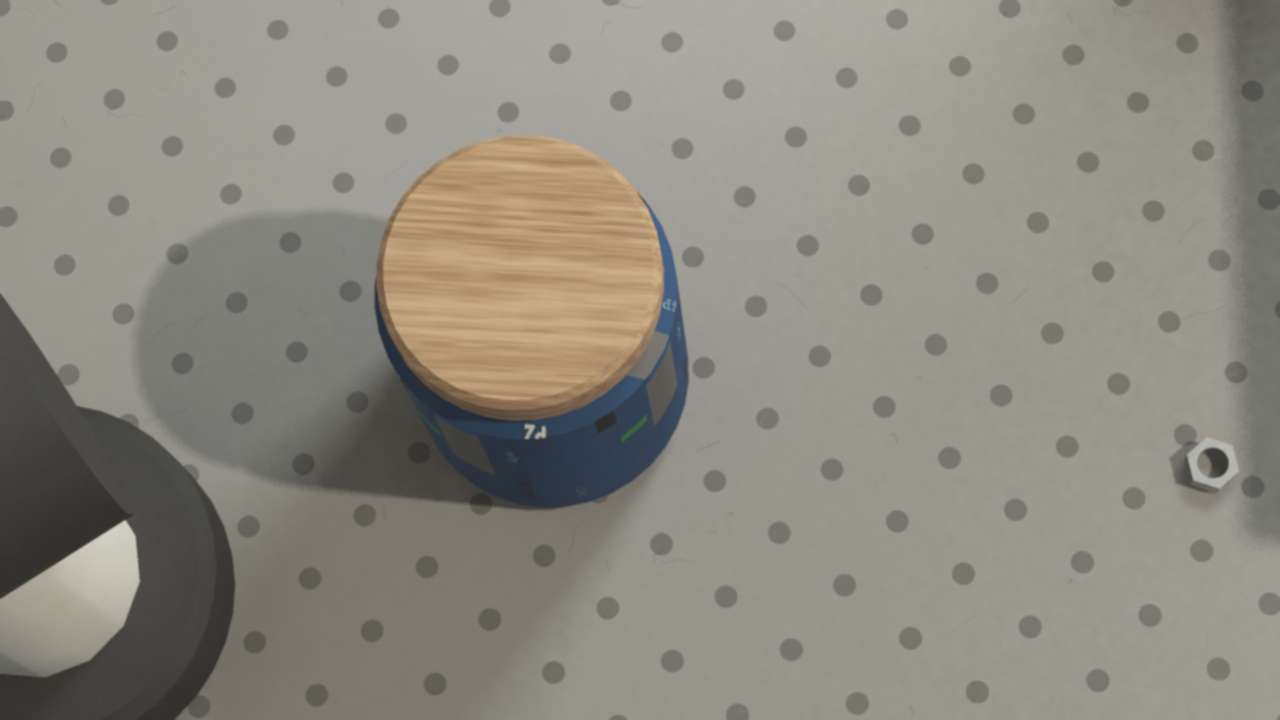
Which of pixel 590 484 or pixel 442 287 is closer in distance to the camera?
pixel 442 287

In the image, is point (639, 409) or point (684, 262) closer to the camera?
point (639, 409)

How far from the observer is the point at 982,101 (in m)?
0.822

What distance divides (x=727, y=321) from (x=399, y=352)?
12.8cm

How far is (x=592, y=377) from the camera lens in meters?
0.693

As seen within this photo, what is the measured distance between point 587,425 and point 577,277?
0.127 ft

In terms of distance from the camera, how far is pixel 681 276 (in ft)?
2.668

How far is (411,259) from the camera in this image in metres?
0.703

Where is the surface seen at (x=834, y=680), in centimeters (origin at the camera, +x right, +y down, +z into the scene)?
(5.4, 8.8, 78.1)

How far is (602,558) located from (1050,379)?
0.446 feet

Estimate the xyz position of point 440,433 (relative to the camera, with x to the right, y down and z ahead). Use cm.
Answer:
(-5.2, 1.9, 74.5)

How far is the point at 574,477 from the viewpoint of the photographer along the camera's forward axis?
75.9cm

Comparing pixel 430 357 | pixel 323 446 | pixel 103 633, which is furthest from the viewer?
pixel 323 446

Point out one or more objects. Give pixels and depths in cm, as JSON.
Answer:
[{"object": "nut", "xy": [1220, 451], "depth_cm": 78.7}]

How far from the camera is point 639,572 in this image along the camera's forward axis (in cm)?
79.2

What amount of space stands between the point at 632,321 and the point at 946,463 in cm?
13.8

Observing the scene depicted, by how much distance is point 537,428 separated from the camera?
0.709 m

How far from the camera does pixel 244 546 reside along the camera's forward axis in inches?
31.48
